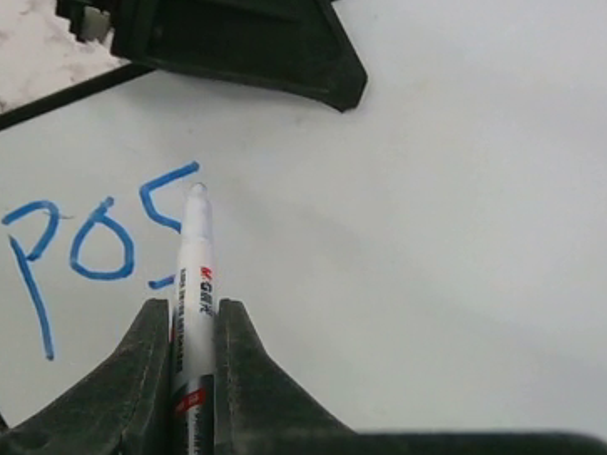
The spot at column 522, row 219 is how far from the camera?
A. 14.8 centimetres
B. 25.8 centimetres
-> B
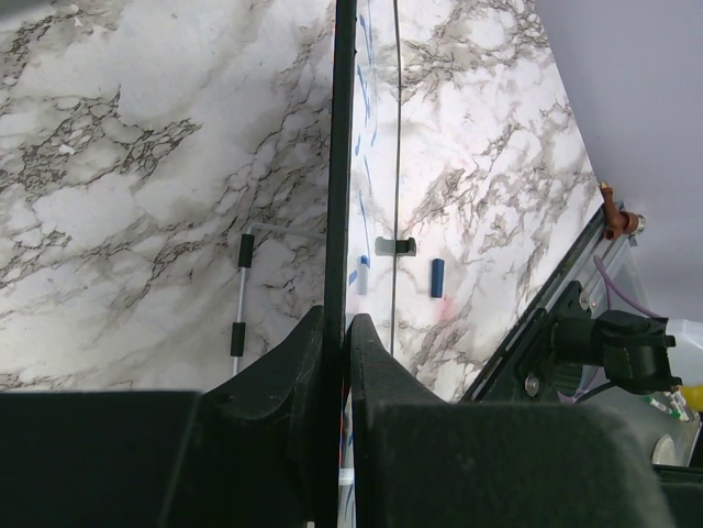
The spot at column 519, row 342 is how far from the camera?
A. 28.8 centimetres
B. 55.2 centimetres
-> B
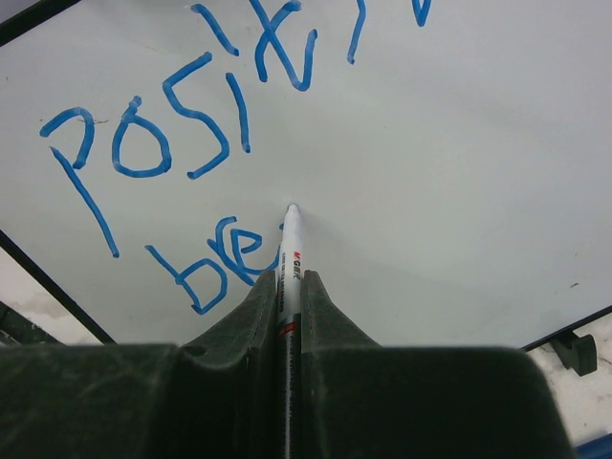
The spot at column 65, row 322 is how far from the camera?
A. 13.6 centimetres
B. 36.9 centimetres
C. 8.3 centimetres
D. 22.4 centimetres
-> B
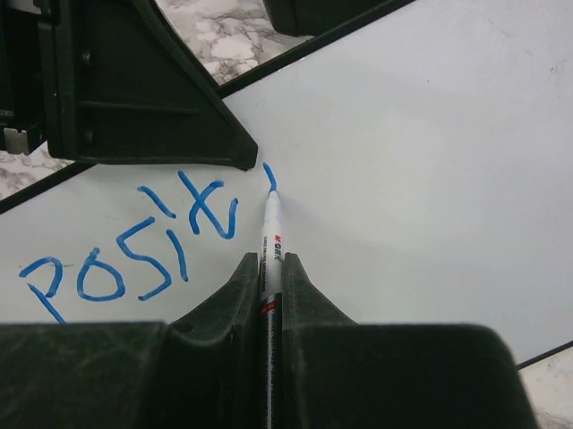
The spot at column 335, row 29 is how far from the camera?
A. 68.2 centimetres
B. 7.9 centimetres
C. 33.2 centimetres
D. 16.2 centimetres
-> D
